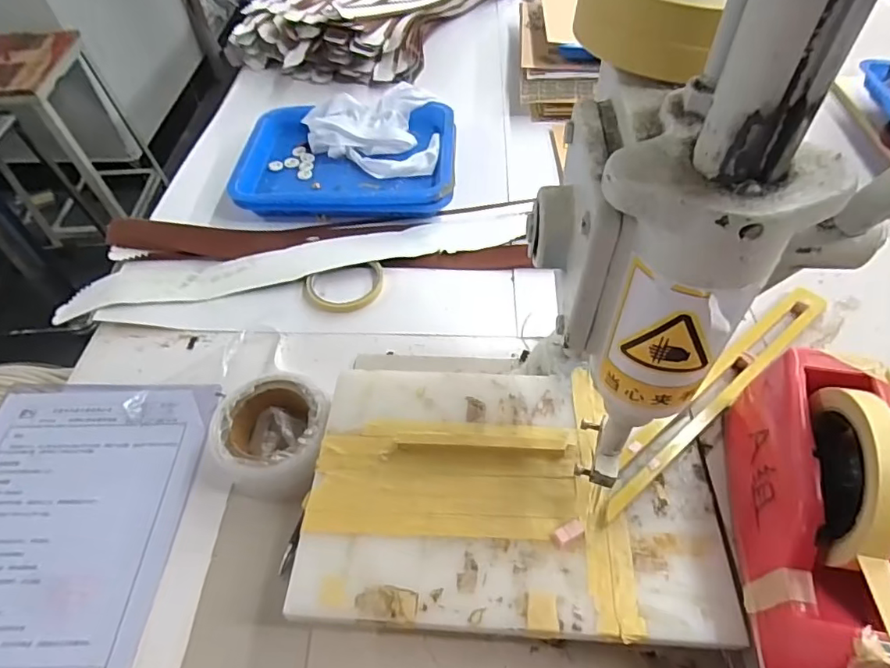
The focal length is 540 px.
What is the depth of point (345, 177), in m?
0.721
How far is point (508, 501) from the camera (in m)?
0.403
